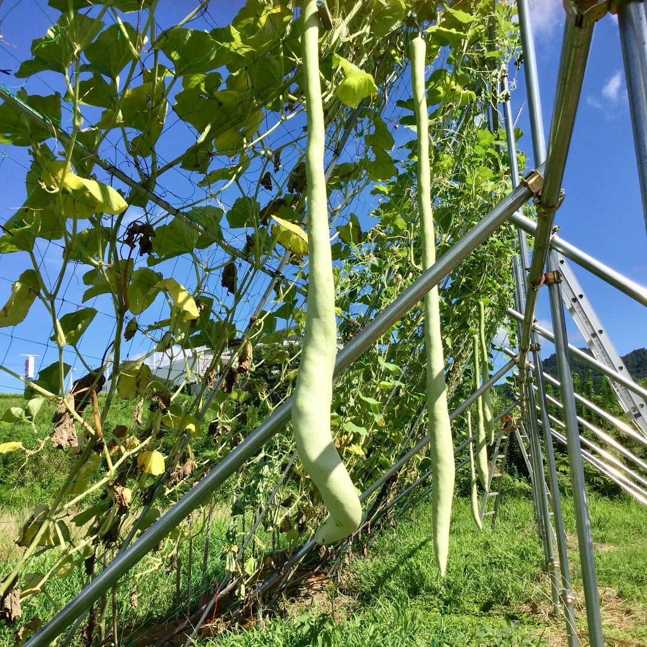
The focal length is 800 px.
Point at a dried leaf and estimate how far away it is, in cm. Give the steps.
Pixel: (64, 426)
Endpoints: (63, 448), (67, 395)
Size in pixels = √((67 - 63)² + (448 - 395)²) = 53 px
Real size ≈ 12.8 cm
Depth = focal length · real size / size in pixels = 800 · 12.8 / 53 = 193.2 cm
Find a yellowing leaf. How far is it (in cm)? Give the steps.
Pixel: (82, 193)
Endpoints: (45, 172), (120, 212)
Size in pixels = √((120 - 45)² + (212 - 172)²) = 85 px
Real size ≈ 19.3 cm
Depth = focal length · real size / size in pixels = 800 · 19.3 / 85 = 181.6 cm
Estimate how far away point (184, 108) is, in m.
2.032
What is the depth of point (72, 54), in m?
1.780
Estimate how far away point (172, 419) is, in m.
2.307
